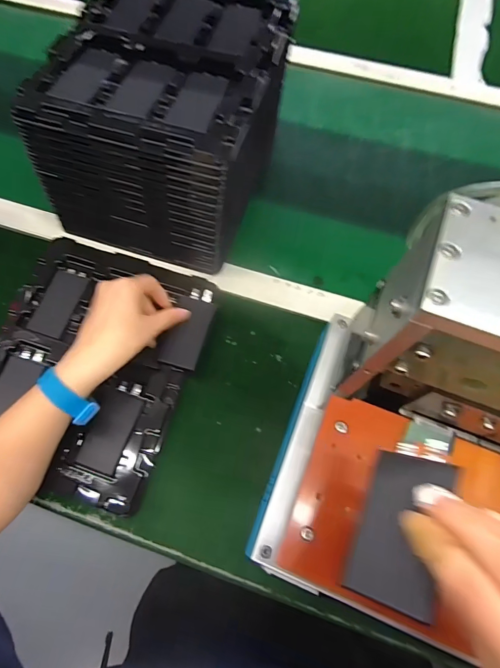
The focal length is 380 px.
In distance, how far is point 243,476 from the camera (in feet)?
1.30

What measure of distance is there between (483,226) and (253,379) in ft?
0.87

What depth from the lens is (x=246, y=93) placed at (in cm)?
38.9

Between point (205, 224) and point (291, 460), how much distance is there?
258mm

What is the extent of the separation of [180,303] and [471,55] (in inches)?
25.37

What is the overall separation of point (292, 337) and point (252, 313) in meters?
0.06

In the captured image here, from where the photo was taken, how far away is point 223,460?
40.2 centimetres

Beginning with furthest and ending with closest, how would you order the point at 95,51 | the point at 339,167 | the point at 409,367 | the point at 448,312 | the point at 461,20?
1. the point at 461,20
2. the point at 339,167
3. the point at 95,51
4. the point at 409,367
5. the point at 448,312

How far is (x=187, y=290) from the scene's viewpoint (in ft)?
1.46

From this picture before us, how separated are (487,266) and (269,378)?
0.847ft

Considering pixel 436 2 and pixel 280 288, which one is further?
pixel 436 2

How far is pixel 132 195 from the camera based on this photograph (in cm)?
39.9

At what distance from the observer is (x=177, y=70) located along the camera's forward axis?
1.306 ft

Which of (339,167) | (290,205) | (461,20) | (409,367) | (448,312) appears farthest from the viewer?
(461,20)

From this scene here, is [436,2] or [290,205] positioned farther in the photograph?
[436,2]

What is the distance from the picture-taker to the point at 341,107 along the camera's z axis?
0.65m

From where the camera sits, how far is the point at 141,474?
0.36 metres

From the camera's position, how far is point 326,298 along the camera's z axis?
1.597 feet

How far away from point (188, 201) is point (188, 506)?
0.31 m

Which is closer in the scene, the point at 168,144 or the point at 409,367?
the point at 409,367

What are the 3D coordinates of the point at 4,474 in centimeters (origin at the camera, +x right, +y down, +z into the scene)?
(-21.6, 12.4, 29.9)

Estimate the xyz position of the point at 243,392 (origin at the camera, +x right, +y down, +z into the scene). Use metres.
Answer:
(-0.011, 0.069, 0.433)

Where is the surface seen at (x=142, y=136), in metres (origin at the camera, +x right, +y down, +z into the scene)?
(-0.100, -0.174, 0.351)
